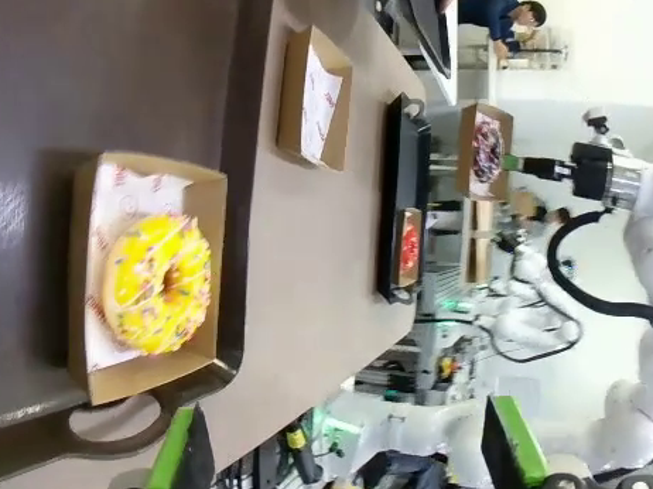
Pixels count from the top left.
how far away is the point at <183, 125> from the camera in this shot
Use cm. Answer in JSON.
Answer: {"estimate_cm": 38.0}
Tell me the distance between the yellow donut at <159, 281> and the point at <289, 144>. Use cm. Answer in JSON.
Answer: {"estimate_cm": 25.4}
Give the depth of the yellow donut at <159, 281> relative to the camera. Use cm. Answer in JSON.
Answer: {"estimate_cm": 31.6}
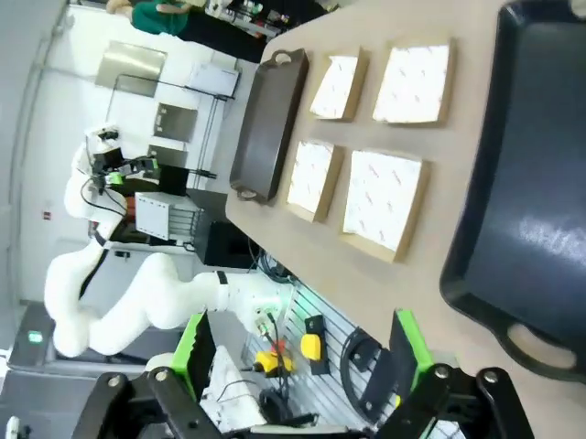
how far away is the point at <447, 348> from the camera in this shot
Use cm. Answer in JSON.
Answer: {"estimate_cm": 35.9}
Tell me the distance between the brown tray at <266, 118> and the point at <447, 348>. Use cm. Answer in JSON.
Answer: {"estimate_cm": 71.8}
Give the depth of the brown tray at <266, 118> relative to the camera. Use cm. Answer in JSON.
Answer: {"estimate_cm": 86.3}
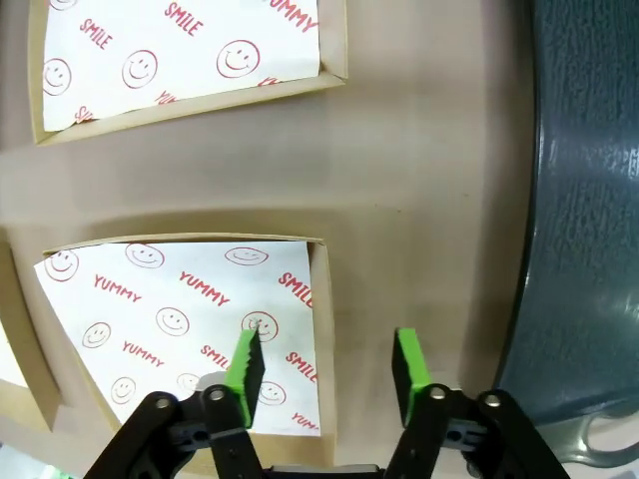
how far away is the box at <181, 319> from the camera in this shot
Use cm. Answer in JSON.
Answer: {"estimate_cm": 17.1}
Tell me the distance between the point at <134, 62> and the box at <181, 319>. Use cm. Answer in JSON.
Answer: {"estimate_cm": 12.5}
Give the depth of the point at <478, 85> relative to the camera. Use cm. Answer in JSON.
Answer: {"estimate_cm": 12.8}
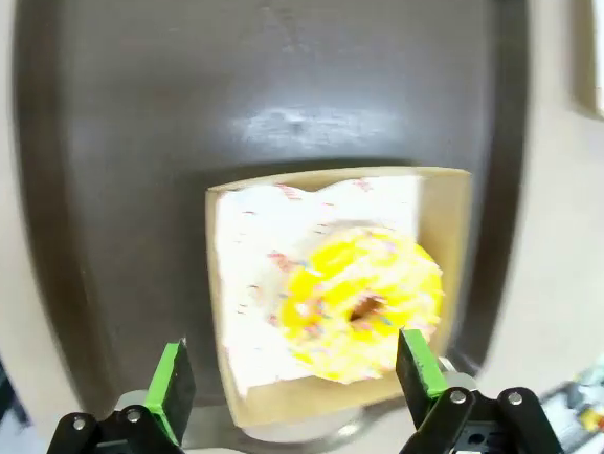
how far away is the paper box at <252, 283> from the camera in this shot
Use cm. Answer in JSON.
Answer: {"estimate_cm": 20.2}
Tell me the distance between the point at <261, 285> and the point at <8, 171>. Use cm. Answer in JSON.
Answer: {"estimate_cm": 16.1}
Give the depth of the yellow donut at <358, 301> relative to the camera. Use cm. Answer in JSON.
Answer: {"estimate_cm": 19.7}
